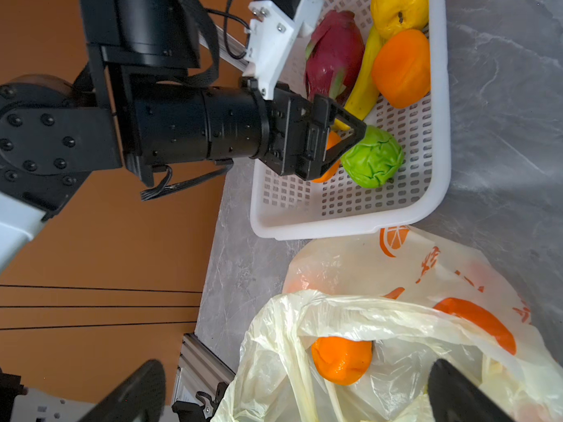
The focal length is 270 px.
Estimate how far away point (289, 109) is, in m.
0.220
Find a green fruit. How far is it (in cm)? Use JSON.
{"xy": [373, 160], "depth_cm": 30.7}
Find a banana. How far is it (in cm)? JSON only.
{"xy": [362, 99], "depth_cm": 37.7}
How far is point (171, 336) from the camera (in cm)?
68.6
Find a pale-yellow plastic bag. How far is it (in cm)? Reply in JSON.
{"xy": [452, 313], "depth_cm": 15.2}
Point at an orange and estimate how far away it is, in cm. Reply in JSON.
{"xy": [400, 67], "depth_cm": 31.3}
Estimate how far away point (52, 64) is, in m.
0.522
